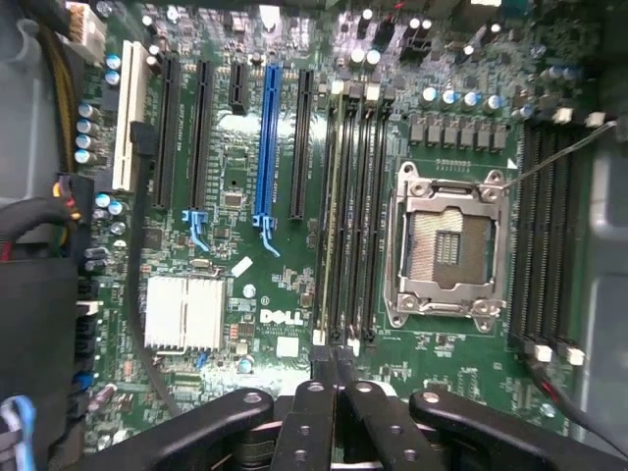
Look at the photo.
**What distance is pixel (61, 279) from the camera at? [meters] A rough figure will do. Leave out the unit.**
0.20

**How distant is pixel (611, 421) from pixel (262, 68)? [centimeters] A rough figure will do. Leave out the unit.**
29

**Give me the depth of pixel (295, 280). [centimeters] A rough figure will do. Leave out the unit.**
24

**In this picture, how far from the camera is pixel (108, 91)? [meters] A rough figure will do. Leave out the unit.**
0.23

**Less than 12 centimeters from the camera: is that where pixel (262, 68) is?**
no

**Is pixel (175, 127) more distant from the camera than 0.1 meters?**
yes

